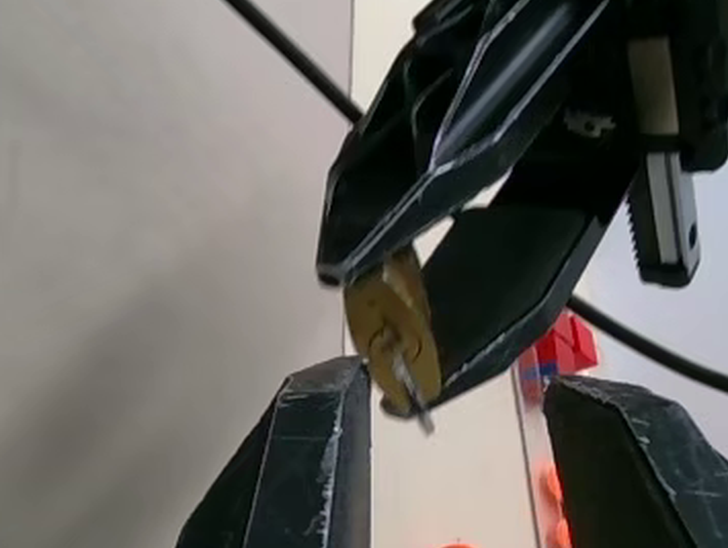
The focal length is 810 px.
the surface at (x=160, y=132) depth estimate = 28 cm
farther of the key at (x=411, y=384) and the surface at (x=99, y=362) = the surface at (x=99, y=362)
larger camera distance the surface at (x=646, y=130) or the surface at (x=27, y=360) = the surface at (x=27, y=360)
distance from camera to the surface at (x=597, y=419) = 8 cm
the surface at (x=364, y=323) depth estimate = 10 cm
